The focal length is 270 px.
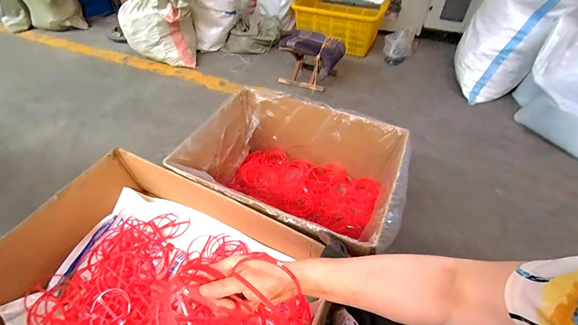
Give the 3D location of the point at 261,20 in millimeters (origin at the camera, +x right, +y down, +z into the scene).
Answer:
(-188, -965, 1835)

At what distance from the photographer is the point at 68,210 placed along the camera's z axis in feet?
2.27

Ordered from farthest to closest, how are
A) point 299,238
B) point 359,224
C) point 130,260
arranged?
point 359,224, point 130,260, point 299,238

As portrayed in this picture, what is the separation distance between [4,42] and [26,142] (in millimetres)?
1140

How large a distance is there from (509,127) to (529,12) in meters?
0.66

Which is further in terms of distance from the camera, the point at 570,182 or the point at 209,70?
the point at 209,70

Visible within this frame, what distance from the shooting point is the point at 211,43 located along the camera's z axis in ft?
5.98

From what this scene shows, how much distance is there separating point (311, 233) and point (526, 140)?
51.16 inches

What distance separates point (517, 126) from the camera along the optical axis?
131.8 centimetres

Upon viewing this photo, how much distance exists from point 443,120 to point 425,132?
4.84 inches

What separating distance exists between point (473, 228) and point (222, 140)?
94.3 cm

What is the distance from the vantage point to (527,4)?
4.642 ft

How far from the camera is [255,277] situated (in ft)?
1.04

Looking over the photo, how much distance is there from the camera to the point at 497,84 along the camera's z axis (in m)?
1.44

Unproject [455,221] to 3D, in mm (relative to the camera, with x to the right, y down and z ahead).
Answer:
(610, 217, 990)

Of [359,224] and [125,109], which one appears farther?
[125,109]

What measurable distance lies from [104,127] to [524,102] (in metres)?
2.11

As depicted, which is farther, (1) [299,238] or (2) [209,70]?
(2) [209,70]

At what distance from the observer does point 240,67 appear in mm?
1706

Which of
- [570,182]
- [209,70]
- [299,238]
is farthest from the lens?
[209,70]

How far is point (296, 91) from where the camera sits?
1.68 meters

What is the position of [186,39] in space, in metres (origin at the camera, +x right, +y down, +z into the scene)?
(-0.650, -0.781, 1.719)

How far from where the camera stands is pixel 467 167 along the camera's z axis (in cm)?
119.9
